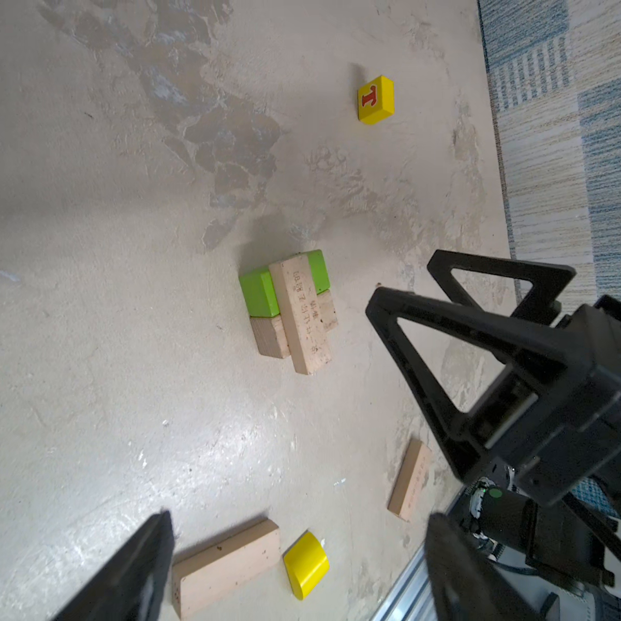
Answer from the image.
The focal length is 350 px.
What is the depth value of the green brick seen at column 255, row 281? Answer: 9.5 inches.
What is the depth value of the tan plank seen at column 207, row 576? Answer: 8.7 inches.
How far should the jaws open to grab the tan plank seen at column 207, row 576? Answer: 1.2 inches.
